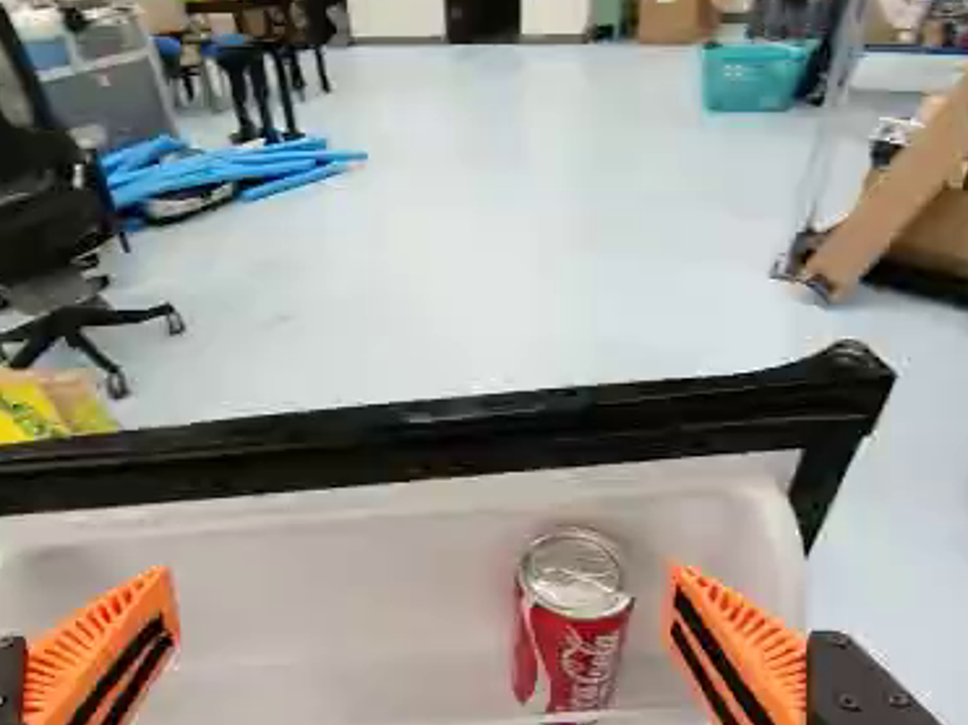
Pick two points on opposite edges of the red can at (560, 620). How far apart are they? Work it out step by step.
Physical span ≈ 4.8 cm
Edge pixels: (520, 619), (627, 624)
Span in pixels = √((627 − 520)² + (624 − 619)²) = 107 px
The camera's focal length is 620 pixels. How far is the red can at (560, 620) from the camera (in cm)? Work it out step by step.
Distance from the camera = focal length × physical span ÷ span in pixels = 620 × 4.8 ÷ 107 = 27.8 cm
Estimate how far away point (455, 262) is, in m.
2.324
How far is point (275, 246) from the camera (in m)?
2.588
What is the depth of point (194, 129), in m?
4.149
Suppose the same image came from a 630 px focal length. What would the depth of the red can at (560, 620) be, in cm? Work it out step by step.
Distance from the camera = focal length × physical span ÷ span in pixels = 630 × 4.8 ÷ 107 = 28.3 cm
